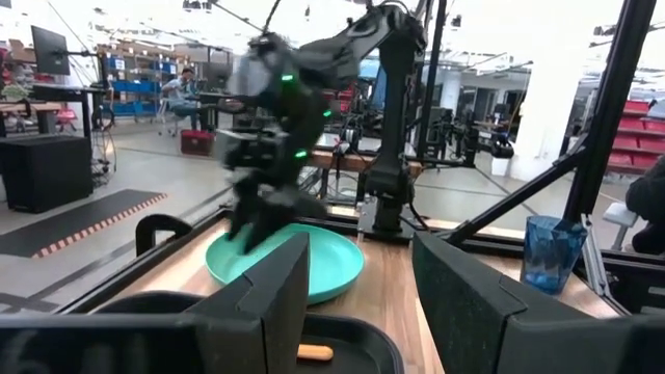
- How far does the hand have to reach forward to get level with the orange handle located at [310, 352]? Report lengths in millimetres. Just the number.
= 192
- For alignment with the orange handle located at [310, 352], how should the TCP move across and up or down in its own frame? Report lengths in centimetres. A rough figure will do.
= left 4, down 24
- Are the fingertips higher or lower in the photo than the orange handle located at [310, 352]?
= higher
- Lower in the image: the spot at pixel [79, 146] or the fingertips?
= the fingertips
